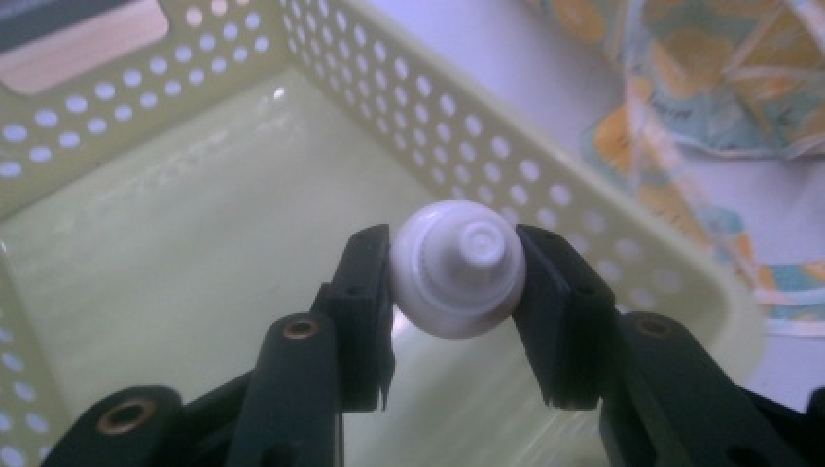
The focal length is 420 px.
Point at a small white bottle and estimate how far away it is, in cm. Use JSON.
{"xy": [458, 269], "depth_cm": 8.0}
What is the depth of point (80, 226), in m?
0.228
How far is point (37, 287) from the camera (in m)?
0.212
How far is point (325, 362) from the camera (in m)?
0.062
